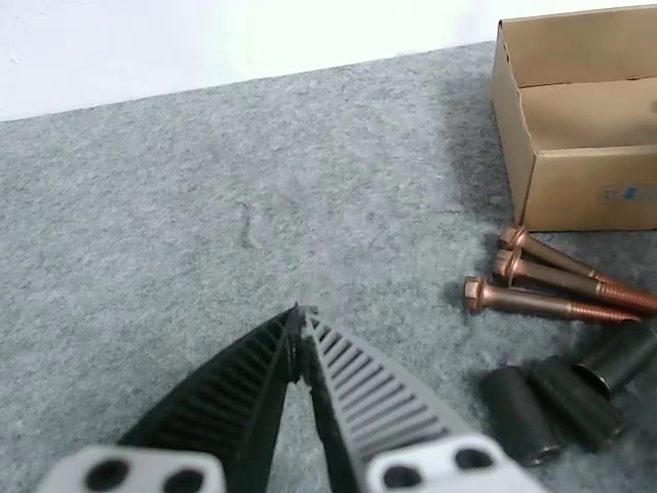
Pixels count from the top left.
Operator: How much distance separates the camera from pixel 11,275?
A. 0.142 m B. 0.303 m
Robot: B
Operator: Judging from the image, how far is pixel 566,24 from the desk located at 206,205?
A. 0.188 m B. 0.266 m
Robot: B
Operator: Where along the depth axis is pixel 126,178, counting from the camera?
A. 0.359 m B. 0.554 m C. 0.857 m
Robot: A
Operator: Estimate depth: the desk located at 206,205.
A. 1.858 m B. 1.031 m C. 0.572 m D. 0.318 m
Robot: D
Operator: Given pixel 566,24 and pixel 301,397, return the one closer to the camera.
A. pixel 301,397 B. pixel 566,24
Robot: A
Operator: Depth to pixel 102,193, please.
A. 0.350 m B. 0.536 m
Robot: A
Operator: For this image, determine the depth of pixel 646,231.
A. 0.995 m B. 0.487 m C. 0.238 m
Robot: C
